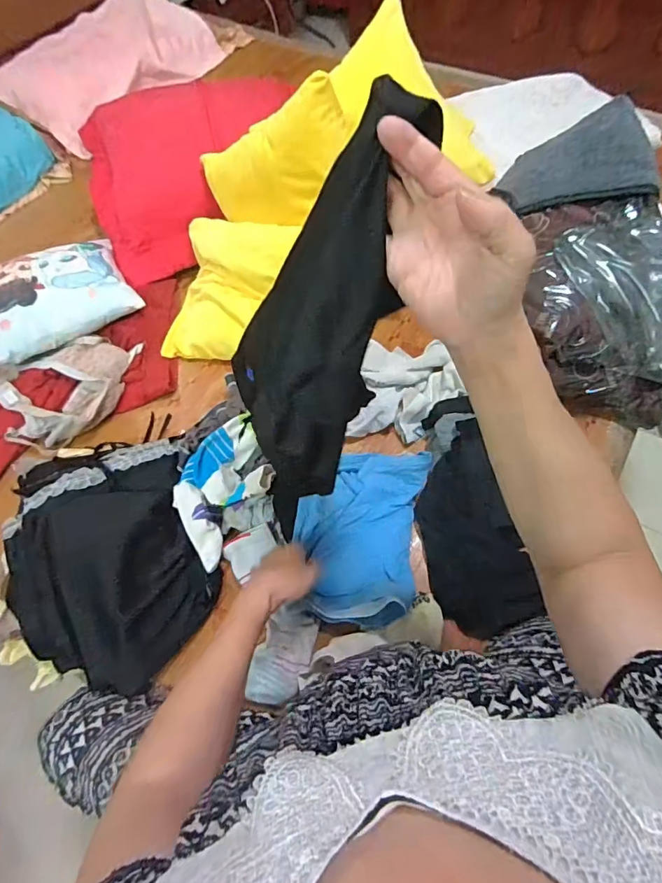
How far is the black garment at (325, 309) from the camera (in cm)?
39.1
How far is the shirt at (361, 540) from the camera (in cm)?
70.1
